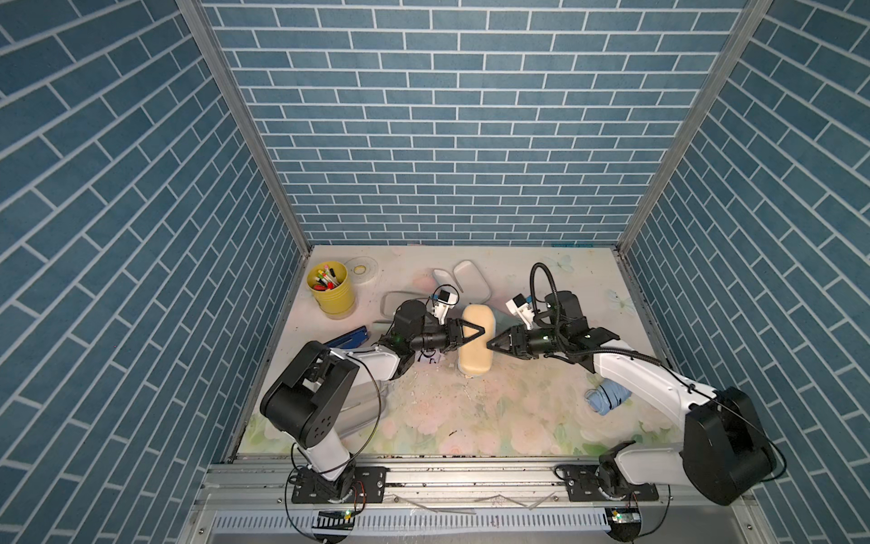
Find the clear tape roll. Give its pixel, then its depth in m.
(361, 270), 1.165 m
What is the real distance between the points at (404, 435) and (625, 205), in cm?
100.1
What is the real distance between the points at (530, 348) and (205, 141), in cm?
87.6
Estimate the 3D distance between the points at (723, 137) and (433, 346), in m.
0.870
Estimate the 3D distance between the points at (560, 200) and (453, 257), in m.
0.413
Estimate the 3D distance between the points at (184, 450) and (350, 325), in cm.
47.2
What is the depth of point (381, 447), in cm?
81.0
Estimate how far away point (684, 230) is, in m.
0.954
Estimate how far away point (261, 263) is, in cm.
99.0
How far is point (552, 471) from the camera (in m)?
0.785
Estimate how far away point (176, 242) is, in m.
0.672
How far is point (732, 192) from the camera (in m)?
0.790
